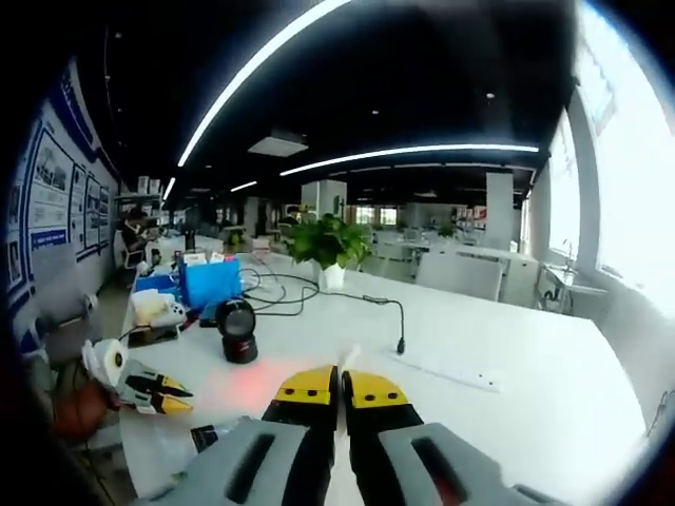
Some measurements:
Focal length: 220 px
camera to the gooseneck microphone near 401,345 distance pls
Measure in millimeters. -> around 475 millimeters
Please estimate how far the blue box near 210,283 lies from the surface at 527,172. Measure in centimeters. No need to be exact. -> around 581 centimeters
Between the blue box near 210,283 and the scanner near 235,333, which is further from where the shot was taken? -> the blue box
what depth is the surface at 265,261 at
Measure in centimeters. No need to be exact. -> around 144 centimeters
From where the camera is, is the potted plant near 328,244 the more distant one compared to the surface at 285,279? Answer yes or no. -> no
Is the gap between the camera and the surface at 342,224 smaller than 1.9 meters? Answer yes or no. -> yes
